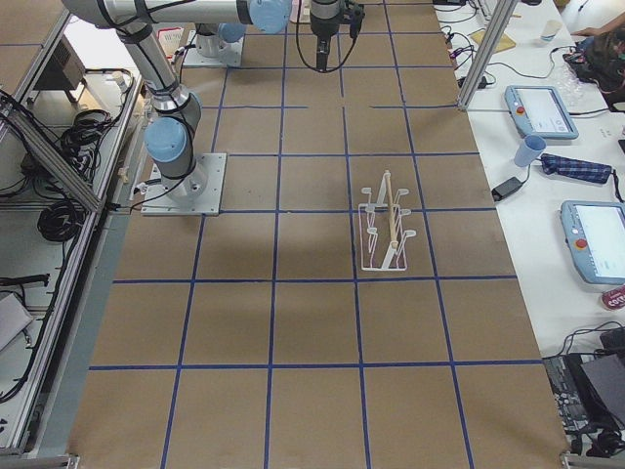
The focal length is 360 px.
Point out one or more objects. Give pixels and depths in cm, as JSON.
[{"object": "white wire cup rack", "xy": [383, 239], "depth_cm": 111.2}, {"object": "aluminium frame post", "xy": [501, 20], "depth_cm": 109.9}, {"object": "blue cup on desk", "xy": [531, 147], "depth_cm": 130.3}, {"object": "blue plaid folded umbrella", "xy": [554, 165], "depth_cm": 132.4}, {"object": "black power adapter", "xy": [513, 183], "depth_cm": 130.0}]
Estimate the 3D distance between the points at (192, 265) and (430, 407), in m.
0.758
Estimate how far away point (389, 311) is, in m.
1.013
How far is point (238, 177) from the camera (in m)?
1.253
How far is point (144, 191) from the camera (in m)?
1.215
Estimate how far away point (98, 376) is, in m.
0.933
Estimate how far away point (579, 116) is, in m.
1.490
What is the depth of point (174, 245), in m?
1.121
